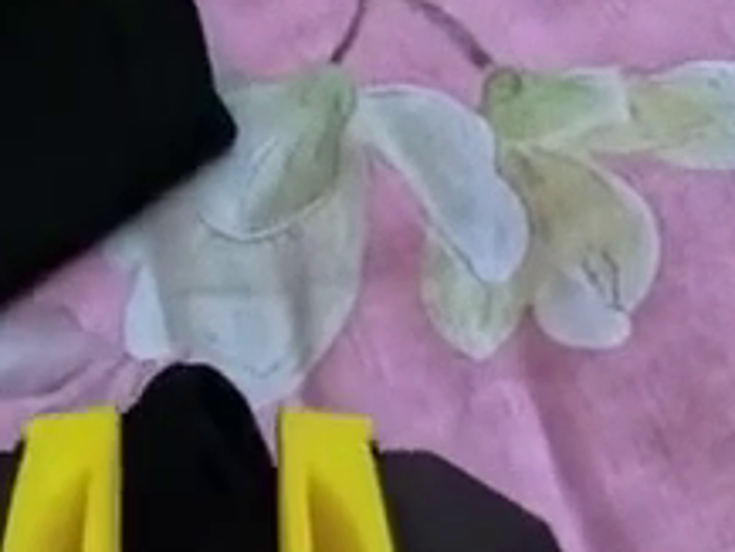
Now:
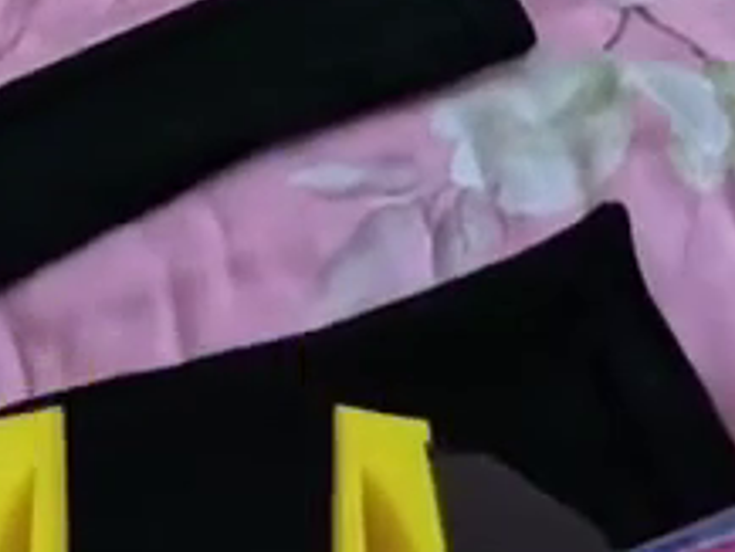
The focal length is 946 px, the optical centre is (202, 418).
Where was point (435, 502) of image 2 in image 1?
moved
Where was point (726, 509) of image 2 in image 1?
out of view
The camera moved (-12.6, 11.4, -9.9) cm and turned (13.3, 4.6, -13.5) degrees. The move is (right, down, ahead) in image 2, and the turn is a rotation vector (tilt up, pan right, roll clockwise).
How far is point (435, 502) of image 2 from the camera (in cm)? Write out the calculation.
Match in image 1: it moved, so can't triangulate
Depth ~ 9.9 cm
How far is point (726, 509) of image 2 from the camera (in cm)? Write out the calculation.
Match in image 1: out of view, so can't triangulate
Depth ~ 23.9 cm
